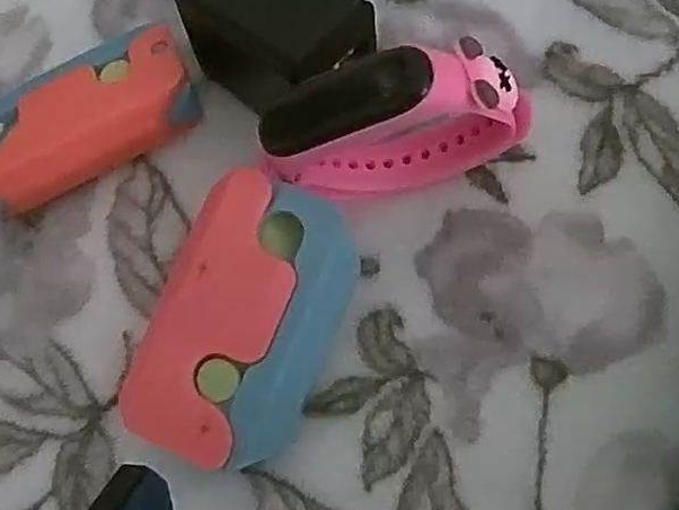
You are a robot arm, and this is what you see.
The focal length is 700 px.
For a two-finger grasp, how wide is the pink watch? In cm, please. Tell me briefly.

It's about 6.1 centimeters across.

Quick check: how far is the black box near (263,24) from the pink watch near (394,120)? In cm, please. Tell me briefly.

It comes to 4.7 centimeters.

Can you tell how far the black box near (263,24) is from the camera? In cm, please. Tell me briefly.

Looks like 16.0 centimeters.

